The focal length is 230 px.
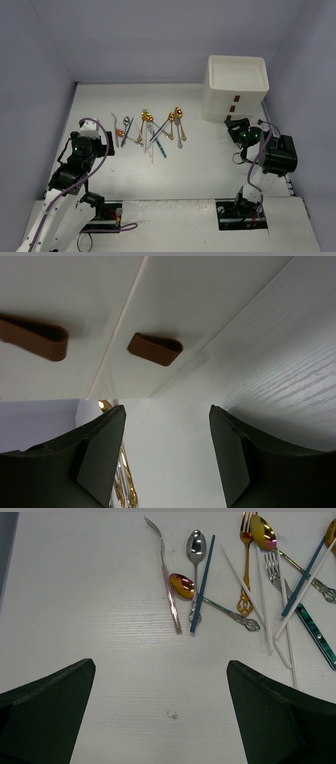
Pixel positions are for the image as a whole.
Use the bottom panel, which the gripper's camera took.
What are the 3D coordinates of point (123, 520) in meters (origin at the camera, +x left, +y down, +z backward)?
(0.080, -0.212, -0.409)

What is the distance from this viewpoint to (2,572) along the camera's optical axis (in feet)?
1.278

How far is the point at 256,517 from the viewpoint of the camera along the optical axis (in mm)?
377

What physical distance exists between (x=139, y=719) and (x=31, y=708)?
10.28 inches

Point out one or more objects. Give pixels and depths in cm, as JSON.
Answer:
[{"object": "silver spoon", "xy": [196, 545], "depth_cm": 37.5}, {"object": "pinkish fork", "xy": [172, 600], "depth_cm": 36.5}]

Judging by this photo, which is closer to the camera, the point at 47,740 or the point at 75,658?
the point at 47,740

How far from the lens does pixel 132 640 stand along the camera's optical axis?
0.355 meters

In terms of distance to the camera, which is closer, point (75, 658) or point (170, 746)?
point (170, 746)

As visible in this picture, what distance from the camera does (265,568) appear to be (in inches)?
15.04

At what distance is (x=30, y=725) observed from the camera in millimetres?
82

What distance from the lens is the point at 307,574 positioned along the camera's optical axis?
1.217 ft

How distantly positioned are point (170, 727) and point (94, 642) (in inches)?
6.82

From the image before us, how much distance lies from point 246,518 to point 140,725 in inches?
15.03

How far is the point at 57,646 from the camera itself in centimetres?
35.5

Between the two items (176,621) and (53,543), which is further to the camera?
(53,543)

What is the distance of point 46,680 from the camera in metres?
0.103

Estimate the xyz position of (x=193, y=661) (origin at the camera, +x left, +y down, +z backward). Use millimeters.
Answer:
(-40, 36, -346)

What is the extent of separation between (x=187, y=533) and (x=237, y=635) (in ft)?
0.656
